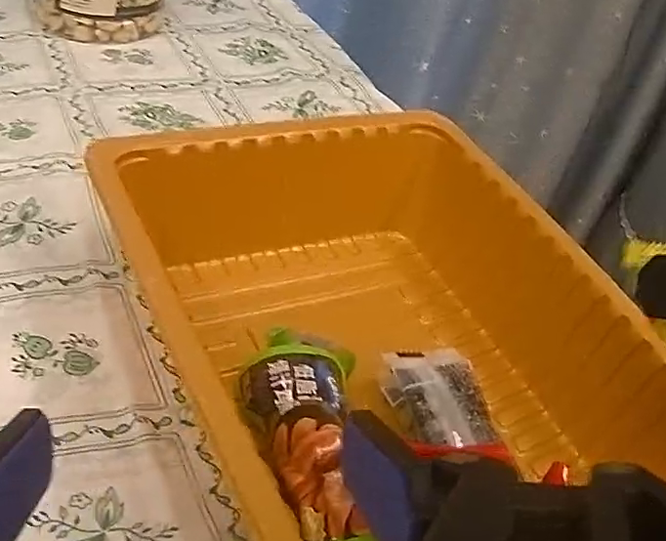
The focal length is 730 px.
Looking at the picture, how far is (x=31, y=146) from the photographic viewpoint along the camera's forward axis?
38.9cm

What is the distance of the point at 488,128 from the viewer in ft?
4.318

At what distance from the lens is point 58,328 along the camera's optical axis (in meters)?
0.307

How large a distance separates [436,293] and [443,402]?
10.1 centimetres

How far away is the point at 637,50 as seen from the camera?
1211 mm

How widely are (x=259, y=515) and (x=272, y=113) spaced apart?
332 millimetres

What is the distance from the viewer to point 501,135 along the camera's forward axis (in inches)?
51.97

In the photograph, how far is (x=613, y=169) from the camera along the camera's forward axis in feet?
4.330

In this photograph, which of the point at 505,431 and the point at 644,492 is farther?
the point at 505,431

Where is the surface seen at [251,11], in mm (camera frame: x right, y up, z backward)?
(-66, 224, -603)

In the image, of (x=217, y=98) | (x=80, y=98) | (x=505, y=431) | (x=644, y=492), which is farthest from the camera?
(x=217, y=98)

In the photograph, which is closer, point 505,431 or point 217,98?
point 505,431

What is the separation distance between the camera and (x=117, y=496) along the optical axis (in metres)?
0.256

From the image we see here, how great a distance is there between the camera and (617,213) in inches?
53.02

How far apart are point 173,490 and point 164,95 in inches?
11.46

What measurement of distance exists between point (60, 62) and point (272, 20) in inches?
7.96

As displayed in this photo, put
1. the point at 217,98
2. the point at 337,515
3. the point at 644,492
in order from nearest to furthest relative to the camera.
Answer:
the point at 644,492 < the point at 337,515 < the point at 217,98

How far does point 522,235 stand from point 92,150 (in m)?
0.213

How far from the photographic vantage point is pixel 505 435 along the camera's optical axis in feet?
1.096

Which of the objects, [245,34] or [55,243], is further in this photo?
[245,34]

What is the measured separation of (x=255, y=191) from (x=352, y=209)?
2.49 inches

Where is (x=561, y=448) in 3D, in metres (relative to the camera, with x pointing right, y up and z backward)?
(0.112, -0.085, -0.335)

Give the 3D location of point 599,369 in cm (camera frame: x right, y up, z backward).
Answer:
(12.7, -4.7, -32.8)
